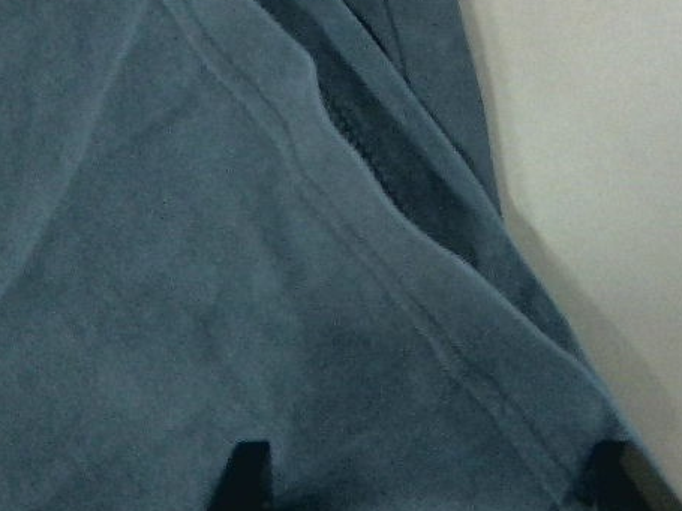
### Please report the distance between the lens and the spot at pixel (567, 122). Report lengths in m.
0.144

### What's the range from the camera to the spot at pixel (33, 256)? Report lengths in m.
0.170

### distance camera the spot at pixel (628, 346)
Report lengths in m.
0.141

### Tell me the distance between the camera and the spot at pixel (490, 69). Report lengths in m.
0.149

